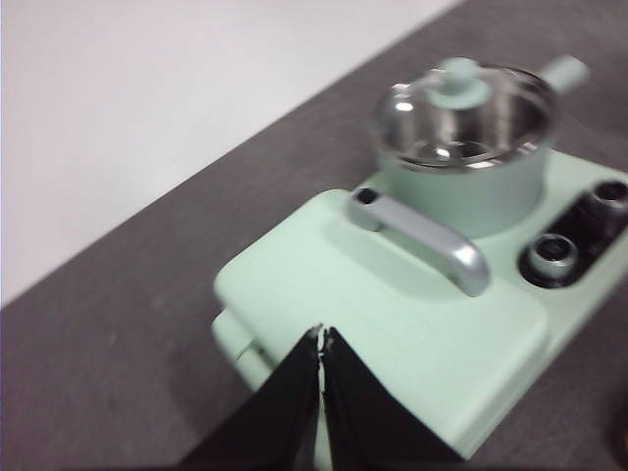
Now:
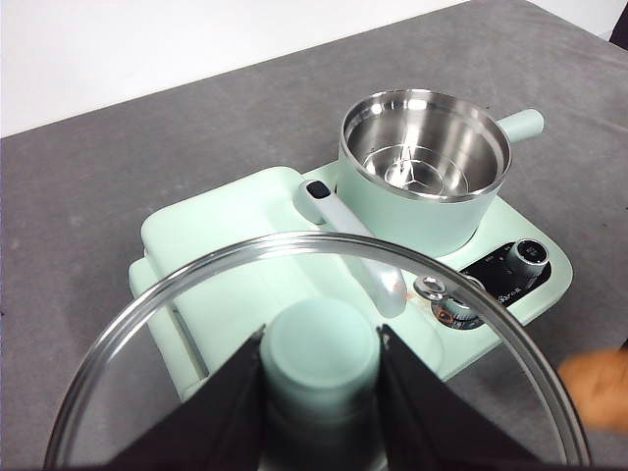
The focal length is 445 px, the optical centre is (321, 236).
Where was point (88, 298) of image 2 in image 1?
[186, 368]
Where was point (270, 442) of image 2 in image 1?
moved
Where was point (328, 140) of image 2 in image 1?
[369, 158]
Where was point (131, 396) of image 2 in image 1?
hidden
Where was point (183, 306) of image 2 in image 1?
[269, 346]
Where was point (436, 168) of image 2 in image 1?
[480, 142]
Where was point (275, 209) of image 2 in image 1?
[332, 231]
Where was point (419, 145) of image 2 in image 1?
[457, 128]
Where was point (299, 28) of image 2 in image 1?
[312, 71]
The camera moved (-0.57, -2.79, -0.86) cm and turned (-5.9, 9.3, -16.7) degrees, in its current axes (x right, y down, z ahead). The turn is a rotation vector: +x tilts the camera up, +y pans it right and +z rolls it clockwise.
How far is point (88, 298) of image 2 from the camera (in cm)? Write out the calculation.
In image 1: (186, 368)
Lens distortion: small
Corrected for the turn = (186, 368) rotated by (5.9, -9.3, 16.7) degrees = (79, 271)
Parallax in y = 271 - 298 = -27 px
Pixels from centre = 271 - 236 = 35 px
Depth = (focal length * move down - pixels from centre * move ahead) / parallax = (445 * (-2.79) - 35 * (-0.86)) / (-27) = (-1241.55 - (-30.1)) / (-27) = -1211.45 / (-27) = 44.9 cm
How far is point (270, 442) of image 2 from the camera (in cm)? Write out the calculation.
In image 1: it moved, so can't triangulate
Depth by eye ~ 11.4 cm
